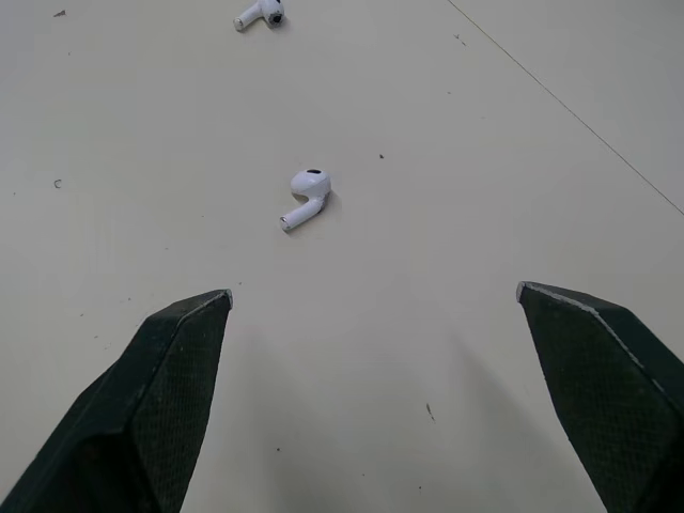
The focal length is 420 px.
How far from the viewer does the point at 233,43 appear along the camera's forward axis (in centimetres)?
21.9

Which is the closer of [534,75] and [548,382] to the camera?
[548,382]

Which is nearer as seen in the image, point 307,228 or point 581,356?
point 581,356

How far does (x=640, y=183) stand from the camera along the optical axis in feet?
0.716

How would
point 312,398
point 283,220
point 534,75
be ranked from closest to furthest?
point 312,398 < point 283,220 < point 534,75

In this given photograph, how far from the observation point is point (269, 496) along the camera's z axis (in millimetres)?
104

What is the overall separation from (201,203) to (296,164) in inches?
1.77

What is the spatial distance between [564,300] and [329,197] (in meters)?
0.115

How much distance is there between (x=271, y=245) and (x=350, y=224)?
1.33 inches

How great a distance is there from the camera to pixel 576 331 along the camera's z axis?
7.9 centimetres

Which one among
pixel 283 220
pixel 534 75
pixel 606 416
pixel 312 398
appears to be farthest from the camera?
pixel 534 75

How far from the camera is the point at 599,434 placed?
0.071 m

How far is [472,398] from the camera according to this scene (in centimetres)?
13.7

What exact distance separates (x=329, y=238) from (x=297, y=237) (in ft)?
0.043

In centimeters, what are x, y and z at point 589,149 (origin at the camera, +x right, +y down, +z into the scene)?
(13.3, -5.9, 22.4)

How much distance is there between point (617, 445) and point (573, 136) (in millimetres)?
204

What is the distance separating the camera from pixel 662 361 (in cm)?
6.3

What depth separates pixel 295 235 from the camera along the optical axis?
0.558 ft

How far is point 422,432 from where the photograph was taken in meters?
0.133

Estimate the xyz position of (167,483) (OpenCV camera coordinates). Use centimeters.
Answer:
(-2.8, 3.5, 6.5)

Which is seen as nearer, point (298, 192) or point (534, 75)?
point (298, 192)

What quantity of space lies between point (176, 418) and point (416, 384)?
3.61 inches

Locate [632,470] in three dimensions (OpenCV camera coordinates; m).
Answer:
(0.044, 0.033, 0.063)
